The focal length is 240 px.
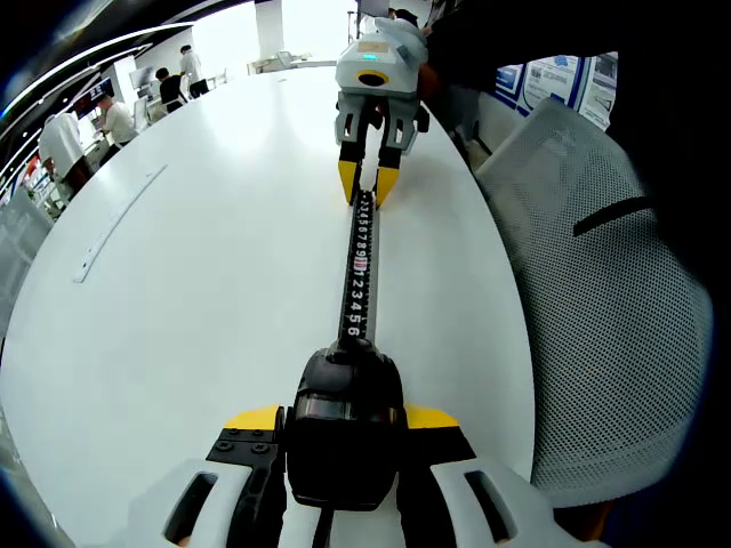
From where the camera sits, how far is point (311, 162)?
30.8 centimetres

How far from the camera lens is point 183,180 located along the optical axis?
29.5cm

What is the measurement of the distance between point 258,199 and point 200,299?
141 mm

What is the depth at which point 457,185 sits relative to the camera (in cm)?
29.7

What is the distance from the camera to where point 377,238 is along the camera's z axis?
231mm

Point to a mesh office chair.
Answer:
(594, 287)

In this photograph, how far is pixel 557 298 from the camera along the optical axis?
186mm

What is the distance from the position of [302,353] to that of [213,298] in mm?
97

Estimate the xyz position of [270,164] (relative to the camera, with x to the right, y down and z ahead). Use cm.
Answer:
(-12.3, -17.9, 30.6)

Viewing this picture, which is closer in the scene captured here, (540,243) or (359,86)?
(359,86)

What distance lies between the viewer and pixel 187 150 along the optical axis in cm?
36.7

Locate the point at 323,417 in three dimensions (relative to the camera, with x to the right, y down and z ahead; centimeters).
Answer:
(-1.0, 4.3, 7.2)

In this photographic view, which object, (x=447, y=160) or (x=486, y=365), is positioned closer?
(x=486, y=365)

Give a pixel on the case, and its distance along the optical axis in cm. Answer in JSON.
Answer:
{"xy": [345, 421], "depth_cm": 7.2}

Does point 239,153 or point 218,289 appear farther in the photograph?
point 239,153

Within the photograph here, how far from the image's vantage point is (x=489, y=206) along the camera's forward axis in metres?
0.297

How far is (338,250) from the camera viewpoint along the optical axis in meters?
0.222

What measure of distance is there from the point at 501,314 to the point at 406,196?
0.172 metres

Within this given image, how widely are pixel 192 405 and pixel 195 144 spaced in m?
0.524
